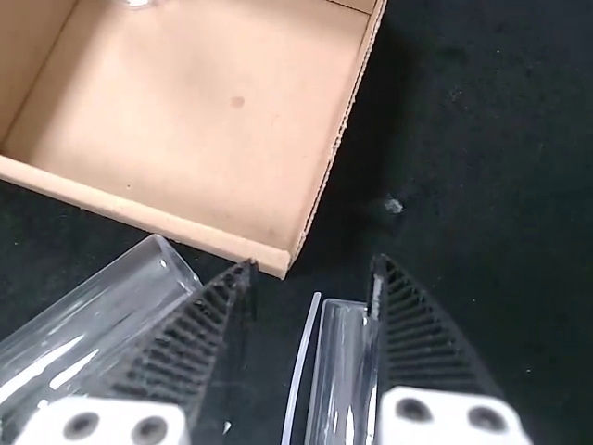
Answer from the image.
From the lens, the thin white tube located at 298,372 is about 18.8cm away.
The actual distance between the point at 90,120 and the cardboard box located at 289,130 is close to 9.9cm.
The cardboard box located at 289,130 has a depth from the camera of 21.0cm.
